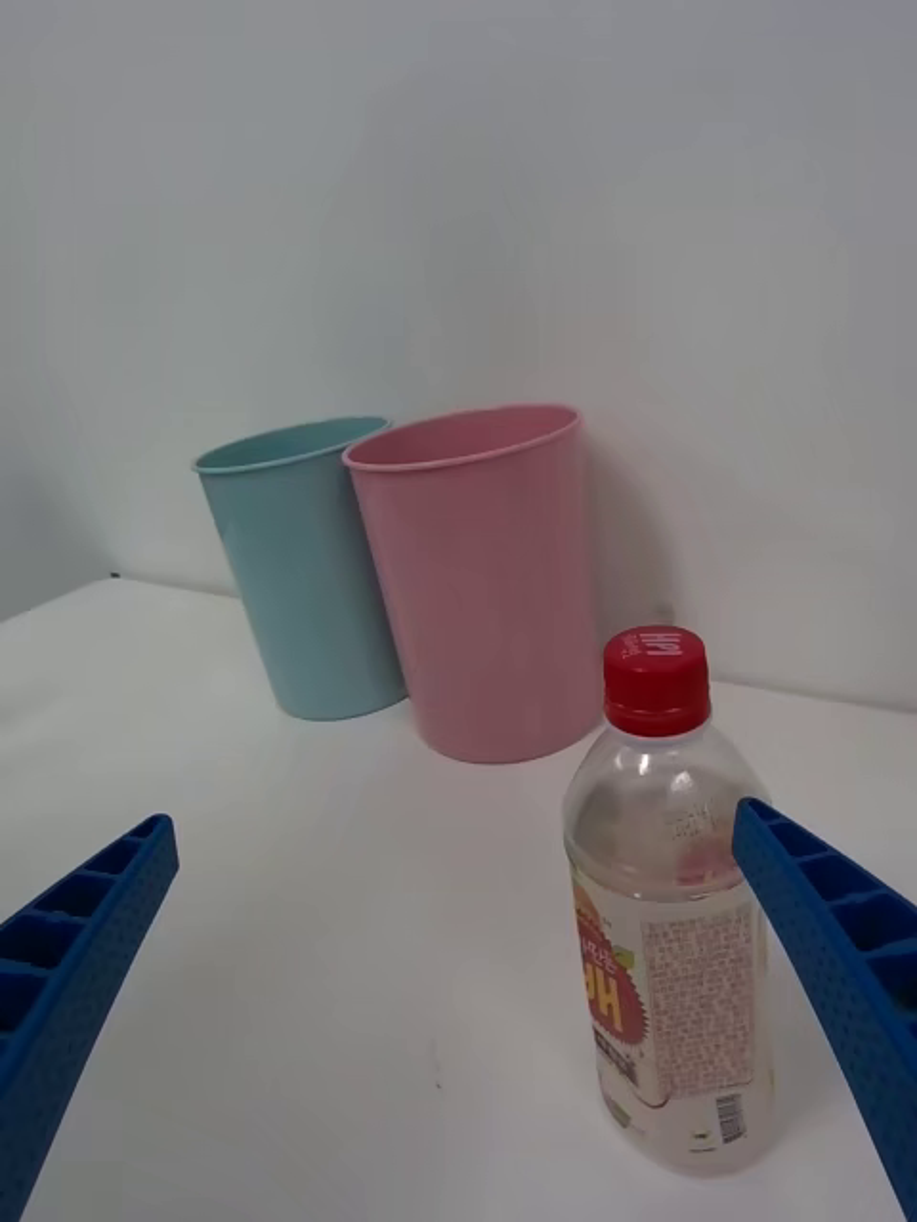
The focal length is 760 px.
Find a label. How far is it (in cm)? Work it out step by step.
Pixel: (679, 1033)
Opposite edges: (592, 1019), (762, 1011)
Apparent span = √((762 - 592)² + (1019 - 1011)²) = 170 px
Actual span ≈ 6.1 cm
Depth = focal length × actual span / apparent span = 760 × 6.1 / 170 = 27.3 cm
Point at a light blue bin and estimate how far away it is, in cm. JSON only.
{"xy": [291, 527], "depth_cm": 56.1}
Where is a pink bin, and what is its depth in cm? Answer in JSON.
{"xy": [482, 554], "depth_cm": 47.1}
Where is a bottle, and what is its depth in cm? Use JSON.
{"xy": [673, 951], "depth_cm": 23.3}
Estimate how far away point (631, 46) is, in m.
0.438
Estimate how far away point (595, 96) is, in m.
0.461
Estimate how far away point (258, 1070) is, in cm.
35.0
